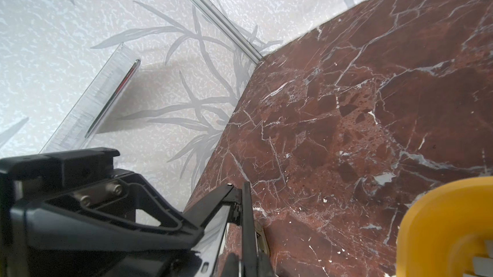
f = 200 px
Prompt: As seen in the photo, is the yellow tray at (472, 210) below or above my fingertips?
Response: The yellow tray at (472, 210) appears above the fingertips in the photo.

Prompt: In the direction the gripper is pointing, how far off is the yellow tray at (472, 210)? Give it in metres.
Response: 0.046 m along the approach axis.

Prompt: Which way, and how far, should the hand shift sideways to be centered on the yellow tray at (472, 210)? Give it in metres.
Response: I'd say 0.168 m right.

